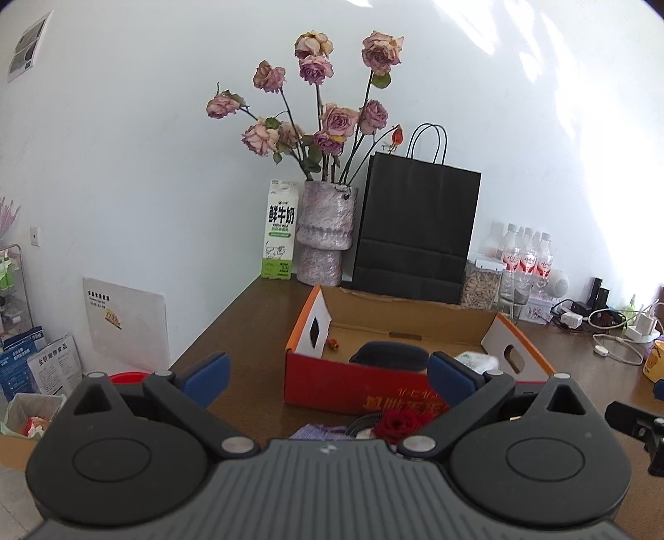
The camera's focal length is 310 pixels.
Q1. For this image, determine the depth of the spot at pixel (120,156). [centimetres]
A1. ~78.3 centimetres

Q2. the depth at the spot at pixel (105,176) (centimetres)?
A2. ~80.5 centimetres

Q3. Find the depth of the spot at pixel (343,165). [centimetres]
A3. ~68.5 centimetres

Q4. From the camera, how far is the spot at pixel (341,271) (centimetres)?
A4. ~76.3 centimetres

